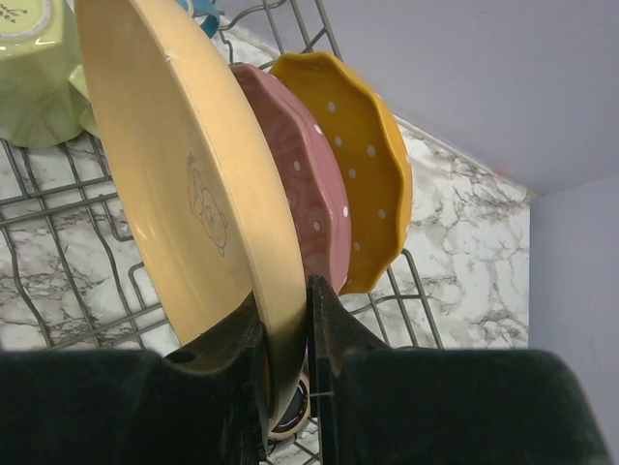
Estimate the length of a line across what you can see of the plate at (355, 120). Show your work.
True span: about 15.3 cm
Edges: (319, 52), (388, 266)
Span in pixels = sqrt((388 - 319)^2 + (266 - 52)^2) = 225 px
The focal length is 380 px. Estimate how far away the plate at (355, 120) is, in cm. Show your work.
Distance from the camera = focal length * true span / span in pixels = 380 * 15.3 / 225 = 25.8 cm
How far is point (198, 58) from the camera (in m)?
0.095
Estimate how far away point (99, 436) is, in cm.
3.0
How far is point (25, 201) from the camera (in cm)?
29.3
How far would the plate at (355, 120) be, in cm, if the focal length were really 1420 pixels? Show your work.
Distance from the camera = focal length * true span / span in pixels = 1420 * 15.3 / 225 = 96.6 cm
